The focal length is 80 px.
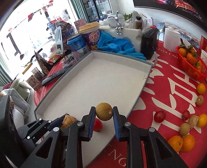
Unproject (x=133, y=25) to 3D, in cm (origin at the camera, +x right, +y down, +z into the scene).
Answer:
(8.9, -18.9, 17.3)

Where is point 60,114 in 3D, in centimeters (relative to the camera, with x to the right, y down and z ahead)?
(-11.1, 6.7, 17.5)

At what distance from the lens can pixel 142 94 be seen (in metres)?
0.16

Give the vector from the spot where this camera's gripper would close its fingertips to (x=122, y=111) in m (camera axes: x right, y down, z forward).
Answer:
(0.033, 0.008, 0.020)

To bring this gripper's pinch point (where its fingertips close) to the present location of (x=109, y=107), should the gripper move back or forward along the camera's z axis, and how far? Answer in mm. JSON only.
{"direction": "back", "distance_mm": 19}

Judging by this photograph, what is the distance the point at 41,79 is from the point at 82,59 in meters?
0.41

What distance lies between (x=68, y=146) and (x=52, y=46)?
565mm

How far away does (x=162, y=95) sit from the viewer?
147mm

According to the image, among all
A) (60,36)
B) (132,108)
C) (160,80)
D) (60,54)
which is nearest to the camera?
(132,108)

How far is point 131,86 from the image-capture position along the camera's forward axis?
6.92 inches

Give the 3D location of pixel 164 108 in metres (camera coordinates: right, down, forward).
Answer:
(0.128, 0.042, 0.129)

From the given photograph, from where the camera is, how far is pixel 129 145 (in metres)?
0.05

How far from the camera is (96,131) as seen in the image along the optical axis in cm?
13.2

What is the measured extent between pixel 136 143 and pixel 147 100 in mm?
120

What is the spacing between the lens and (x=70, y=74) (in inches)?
9.29

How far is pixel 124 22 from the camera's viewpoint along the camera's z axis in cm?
17.7

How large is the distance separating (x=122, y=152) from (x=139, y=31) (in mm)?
297

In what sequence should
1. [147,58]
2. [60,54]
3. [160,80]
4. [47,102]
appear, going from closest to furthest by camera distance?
[160,80], [47,102], [147,58], [60,54]

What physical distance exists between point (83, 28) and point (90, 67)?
0.474ft

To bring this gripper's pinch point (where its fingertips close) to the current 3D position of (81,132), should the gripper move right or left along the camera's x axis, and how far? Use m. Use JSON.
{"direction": "left", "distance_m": 0.024}

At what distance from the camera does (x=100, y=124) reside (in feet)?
0.42

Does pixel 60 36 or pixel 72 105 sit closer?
pixel 72 105

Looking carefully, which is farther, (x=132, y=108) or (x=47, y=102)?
(x=47, y=102)

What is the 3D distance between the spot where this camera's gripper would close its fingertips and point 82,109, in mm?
65

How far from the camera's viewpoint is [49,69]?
1.245 feet

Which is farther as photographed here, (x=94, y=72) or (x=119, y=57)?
(x=94, y=72)

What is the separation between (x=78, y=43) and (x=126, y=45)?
0.514ft
